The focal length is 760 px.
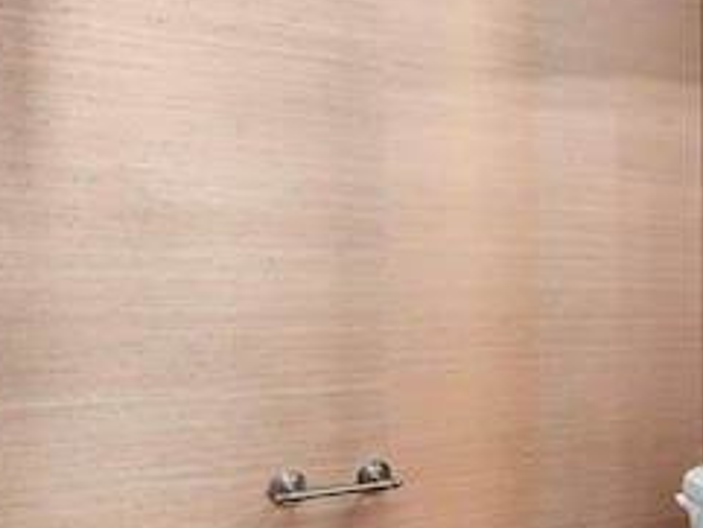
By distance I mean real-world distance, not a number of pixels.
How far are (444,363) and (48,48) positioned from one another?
0.93 meters

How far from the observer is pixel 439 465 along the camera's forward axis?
1.66 metres

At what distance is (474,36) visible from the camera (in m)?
1.72

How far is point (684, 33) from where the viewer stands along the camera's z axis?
1847 mm

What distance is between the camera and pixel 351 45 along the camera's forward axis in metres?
1.65

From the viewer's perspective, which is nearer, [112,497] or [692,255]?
[112,497]

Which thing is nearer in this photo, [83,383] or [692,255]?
[83,383]

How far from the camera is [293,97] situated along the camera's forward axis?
1.63m

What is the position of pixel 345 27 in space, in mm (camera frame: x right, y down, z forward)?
(9, -485, 1653)

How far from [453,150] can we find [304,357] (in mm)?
547

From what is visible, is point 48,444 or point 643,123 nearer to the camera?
point 48,444

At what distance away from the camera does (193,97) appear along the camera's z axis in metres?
1.59

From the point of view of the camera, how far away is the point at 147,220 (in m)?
1.57

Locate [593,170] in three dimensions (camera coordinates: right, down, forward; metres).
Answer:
(0.59, -0.23, 1.77)

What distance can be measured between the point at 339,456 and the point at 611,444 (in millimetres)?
660

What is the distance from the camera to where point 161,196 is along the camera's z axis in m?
1.57

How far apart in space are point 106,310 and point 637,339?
115 centimetres

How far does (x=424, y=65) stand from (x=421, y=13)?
11 cm

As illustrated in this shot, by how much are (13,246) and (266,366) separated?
467 mm

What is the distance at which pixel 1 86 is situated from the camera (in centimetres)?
153

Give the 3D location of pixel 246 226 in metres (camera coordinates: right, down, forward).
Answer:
(-0.18, -0.07, 1.60)
